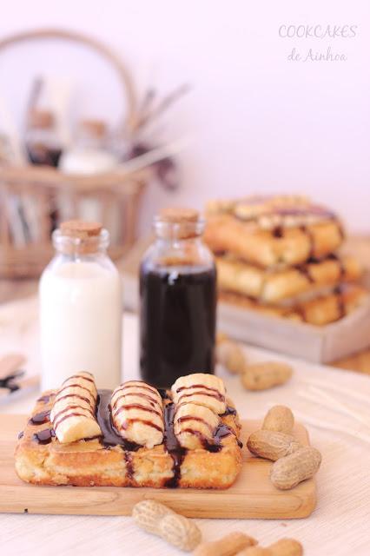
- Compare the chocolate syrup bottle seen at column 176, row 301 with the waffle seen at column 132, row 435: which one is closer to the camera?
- The waffle.
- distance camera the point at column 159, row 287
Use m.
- About 0.791 m.
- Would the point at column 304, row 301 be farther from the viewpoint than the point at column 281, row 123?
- No.
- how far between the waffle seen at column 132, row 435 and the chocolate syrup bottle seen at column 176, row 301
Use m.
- About 0.158 m.
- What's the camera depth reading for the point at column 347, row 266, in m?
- About 0.972 m.
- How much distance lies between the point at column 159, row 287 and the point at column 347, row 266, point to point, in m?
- About 0.236 m.
